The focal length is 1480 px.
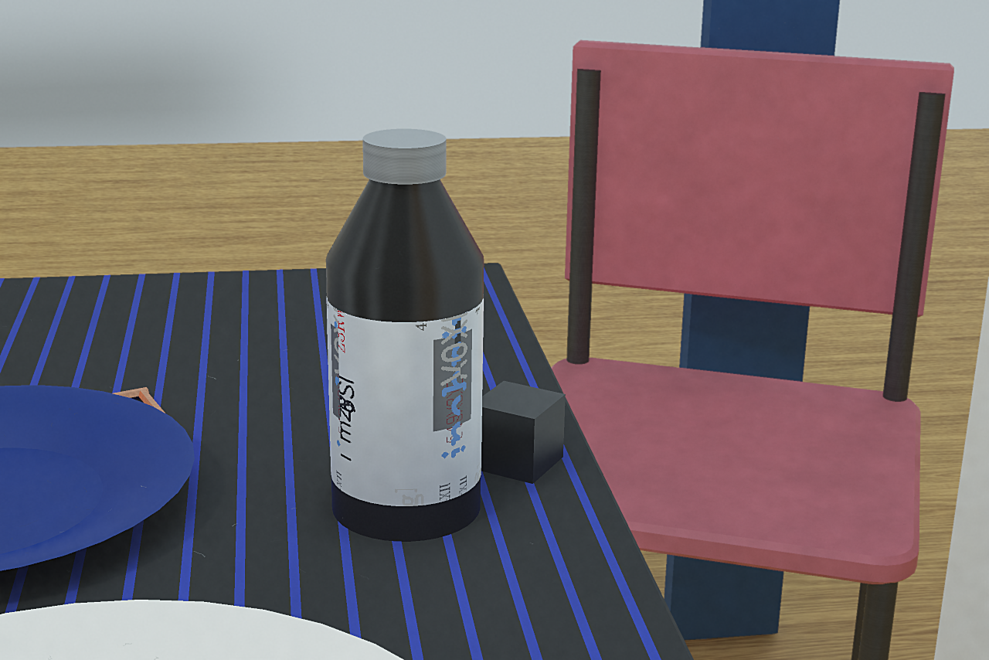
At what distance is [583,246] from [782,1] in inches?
14.85

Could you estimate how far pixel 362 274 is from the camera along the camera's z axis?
525mm

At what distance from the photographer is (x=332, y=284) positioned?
0.537m

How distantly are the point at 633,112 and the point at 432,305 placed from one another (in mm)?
1213

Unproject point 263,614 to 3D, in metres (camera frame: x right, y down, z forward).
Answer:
(-0.074, 0.091, 0.474)

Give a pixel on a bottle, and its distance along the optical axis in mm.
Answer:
[405,349], 530 mm

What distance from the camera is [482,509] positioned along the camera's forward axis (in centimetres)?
58.3

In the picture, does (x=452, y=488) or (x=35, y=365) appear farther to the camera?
(x=35, y=365)

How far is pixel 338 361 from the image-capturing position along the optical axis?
544 millimetres

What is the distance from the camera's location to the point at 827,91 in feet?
5.366

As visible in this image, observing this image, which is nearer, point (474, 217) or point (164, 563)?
point (164, 563)

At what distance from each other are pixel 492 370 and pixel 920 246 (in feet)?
3.475

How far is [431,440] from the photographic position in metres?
0.545

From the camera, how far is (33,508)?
0.569 meters

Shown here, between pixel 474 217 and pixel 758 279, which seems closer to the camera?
pixel 758 279

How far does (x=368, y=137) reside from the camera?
0.533 m

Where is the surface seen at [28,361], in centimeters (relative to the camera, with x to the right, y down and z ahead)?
(-22.6, 1.5, 71.9)

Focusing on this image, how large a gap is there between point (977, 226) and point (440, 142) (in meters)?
3.737
